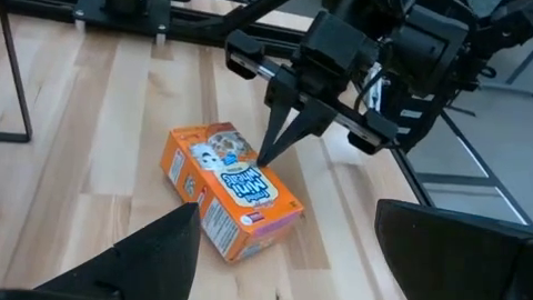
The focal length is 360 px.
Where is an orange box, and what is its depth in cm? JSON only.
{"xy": [249, 207], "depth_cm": 29.4}
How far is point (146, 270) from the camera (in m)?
0.069
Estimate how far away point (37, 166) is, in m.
0.321
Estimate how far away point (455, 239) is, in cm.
7.2
